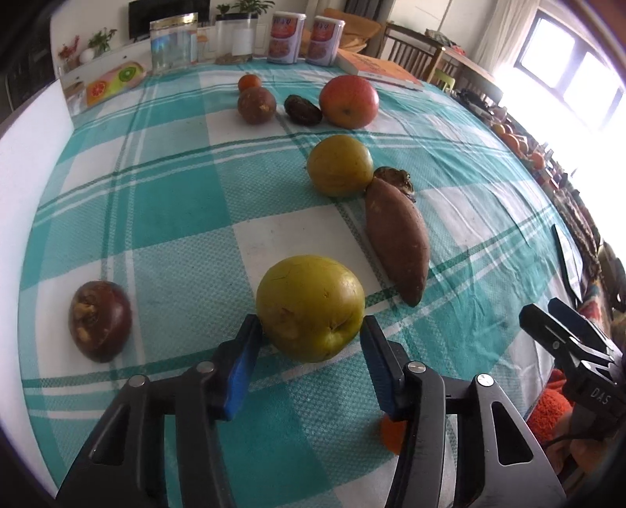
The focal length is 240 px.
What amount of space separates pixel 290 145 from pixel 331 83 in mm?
90

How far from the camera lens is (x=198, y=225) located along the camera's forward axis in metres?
0.151

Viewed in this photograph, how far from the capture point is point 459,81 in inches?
80.81

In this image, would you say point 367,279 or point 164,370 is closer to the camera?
point 164,370

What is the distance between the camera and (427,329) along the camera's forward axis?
143mm

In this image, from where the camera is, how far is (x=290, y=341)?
0.306 ft

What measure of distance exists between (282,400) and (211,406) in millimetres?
58

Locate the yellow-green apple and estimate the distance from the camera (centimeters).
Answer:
(311, 307), 9.0 centimeters

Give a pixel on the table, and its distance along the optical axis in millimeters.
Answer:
(188, 203), 158 millimeters

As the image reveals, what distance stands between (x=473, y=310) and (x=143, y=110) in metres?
0.435

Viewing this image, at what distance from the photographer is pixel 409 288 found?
0.141 m

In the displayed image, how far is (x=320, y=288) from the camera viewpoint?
3.63 inches

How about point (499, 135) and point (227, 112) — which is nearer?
point (227, 112)

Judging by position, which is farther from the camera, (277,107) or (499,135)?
(499,135)

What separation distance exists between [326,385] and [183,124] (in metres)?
0.278

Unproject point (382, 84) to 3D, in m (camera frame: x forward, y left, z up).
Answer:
(0.400, -0.154, 0.373)

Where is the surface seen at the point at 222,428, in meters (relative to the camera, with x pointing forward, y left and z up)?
(0.095, 0.045, -0.087)

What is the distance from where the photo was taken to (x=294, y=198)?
0.179 m

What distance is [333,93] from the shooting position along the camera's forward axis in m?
0.210
